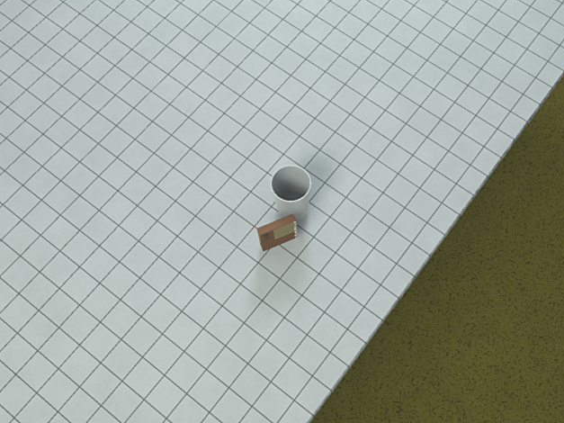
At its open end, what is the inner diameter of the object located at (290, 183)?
0.049 m
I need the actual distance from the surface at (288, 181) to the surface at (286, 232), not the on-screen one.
0.073 m
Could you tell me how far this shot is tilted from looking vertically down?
23 degrees
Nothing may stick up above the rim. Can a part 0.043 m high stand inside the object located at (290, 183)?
Yes
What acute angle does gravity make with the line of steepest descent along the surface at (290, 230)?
0 degrees
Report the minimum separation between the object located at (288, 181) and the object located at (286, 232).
0.010 m
